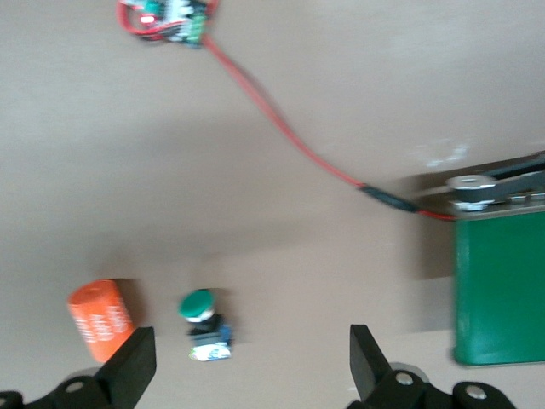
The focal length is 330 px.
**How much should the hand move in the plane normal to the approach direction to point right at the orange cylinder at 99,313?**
17.4cm left, 6.3cm down

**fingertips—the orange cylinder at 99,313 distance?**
25.3cm

